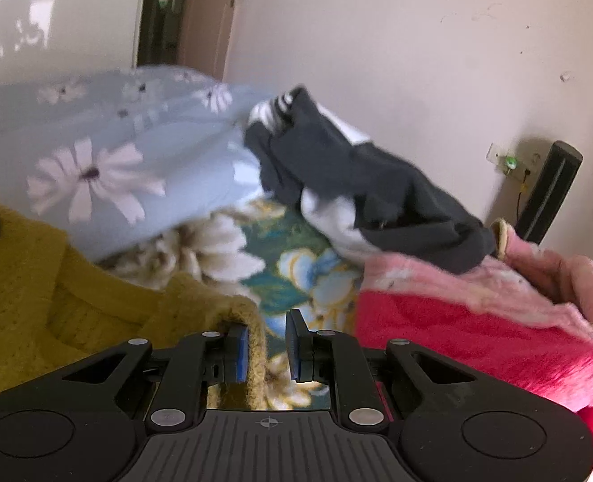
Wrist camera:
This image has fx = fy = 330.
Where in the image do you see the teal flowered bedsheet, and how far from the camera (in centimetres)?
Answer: (286, 258), 41.8 centimetres
